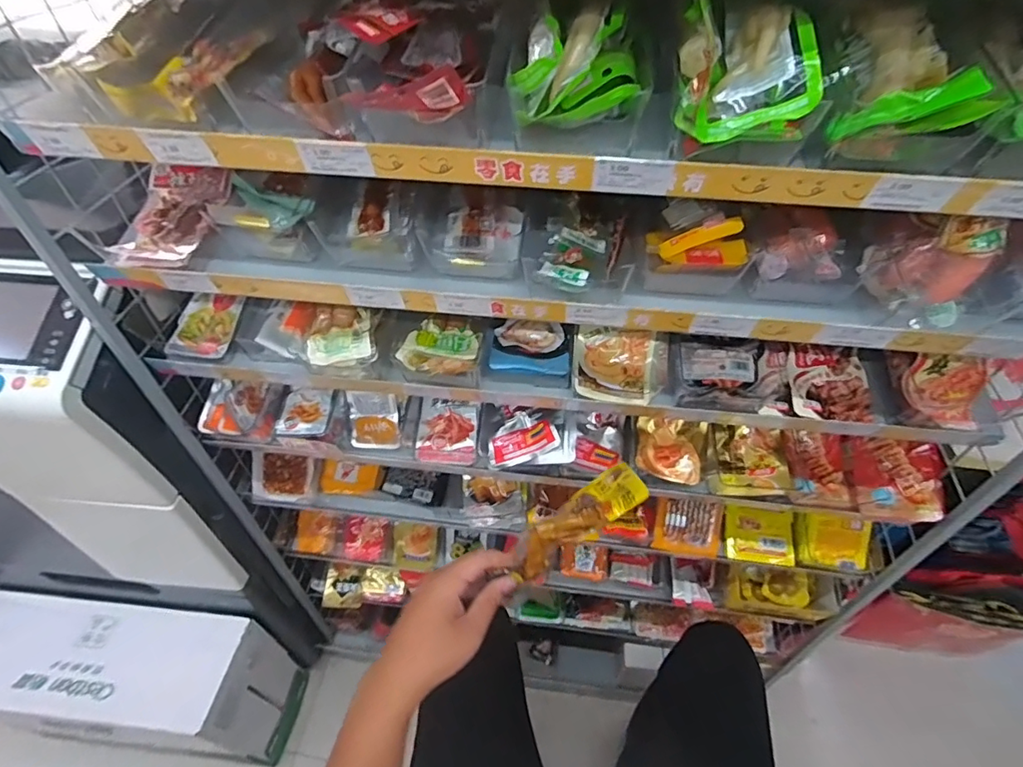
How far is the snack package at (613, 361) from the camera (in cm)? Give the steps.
Edges: (572, 358), (665, 358)
True size ~ 9.9 cm
Size in the image = 665 - 572 = 93 px
Focal length ~ 520 px
Distance = focal length * true size / size in the image = 520 * 9.9 / 93 = 55.4 cm
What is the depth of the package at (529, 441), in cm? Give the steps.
Edges: (488, 442), (561, 442)
True size ~ 8.8 cm
Size in the image = 561 - 488 = 73 px
Distance = focal length * true size / size in the image = 520 * 8.8 / 73 = 62.7 cm
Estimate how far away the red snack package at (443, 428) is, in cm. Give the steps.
Edges: (447, 399), (447, 464)
True size ~ 8.6 cm
Size in the image = 464 - 399 = 65 px
Distance = focal length * true size / size in the image = 520 * 8.6 / 65 = 68.8 cm
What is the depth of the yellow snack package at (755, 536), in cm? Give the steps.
Edges: (723, 536), (793, 536)
True size ~ 10.1 cm
Size in the image = 793 - 723 = 70 px
Distance = focal length * true size / size in the image = 520 * 10.1 / 70 = 75.0 cm
